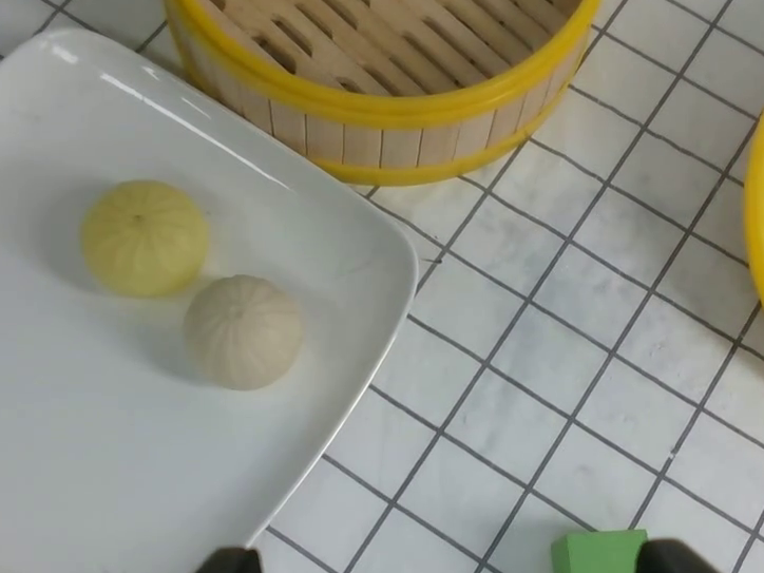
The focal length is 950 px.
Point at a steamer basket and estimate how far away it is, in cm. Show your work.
Location: (400, 69)
Opposite edges: (190, 77), (570, 77)
Size in the image = 570 − 190 = 380 px
Physical size ≈ 18.9 cm
Distance = focal length × physical size ÷ size in the image = 950 × 18.9 ÷ 380 = 47.2 cm
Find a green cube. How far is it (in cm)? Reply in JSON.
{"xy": [592, 554], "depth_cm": 39.2}
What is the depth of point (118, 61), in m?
0.478
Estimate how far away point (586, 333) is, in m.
0.465
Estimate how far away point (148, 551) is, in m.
0.414
